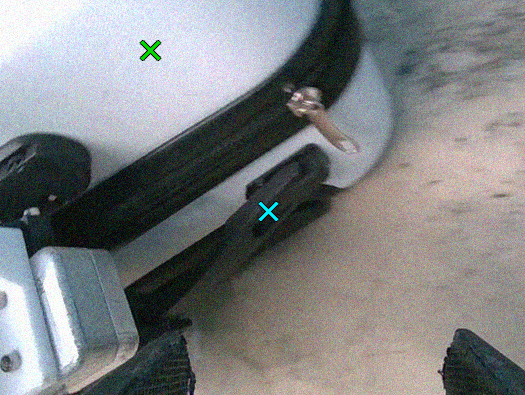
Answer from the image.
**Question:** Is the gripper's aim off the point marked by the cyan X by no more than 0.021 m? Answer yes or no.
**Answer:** no

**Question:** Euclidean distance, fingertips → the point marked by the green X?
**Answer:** About 0.127 m from the point marked by the green X.

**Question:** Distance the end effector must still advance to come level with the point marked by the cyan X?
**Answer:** That'd be 0.118 m.

